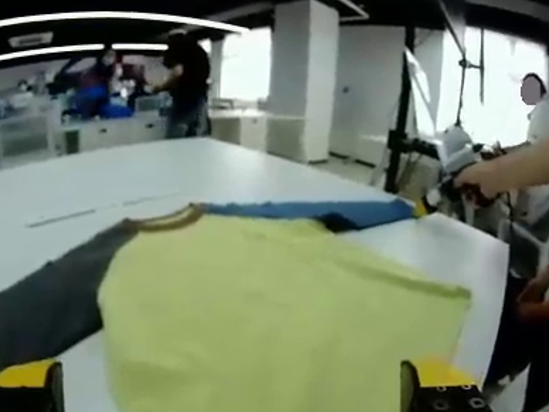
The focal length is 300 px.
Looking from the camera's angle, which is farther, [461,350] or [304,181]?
[304,181]

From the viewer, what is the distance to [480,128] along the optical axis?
3643 millimetres

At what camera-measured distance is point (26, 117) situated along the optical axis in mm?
1530

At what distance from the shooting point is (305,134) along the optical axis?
14.525ft

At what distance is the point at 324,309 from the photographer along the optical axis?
0.28 meters

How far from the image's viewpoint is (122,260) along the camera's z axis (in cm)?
31.0

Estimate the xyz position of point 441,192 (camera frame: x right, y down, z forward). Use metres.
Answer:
(0.306, -0.031, 0.489)

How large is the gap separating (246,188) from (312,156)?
414.6cm

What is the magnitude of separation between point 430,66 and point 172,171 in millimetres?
4858

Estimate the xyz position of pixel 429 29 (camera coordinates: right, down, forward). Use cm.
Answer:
(262.6, -292.5, 385.4)

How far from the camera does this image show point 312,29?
13.227 ft

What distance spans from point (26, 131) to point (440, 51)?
534.4cm

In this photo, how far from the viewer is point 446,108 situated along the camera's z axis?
13.079 ft

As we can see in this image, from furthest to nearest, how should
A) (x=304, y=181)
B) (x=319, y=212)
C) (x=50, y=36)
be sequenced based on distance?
(x=50, y=36) > (x=304, y=181) > (x=319, y=212)

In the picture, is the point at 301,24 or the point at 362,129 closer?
the point at 301,24

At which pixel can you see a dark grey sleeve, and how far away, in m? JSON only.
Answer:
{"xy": [6, 337], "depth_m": 0.168}

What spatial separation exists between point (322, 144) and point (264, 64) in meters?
1.79

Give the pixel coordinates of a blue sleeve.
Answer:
(332,210)

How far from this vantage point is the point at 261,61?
5030mm
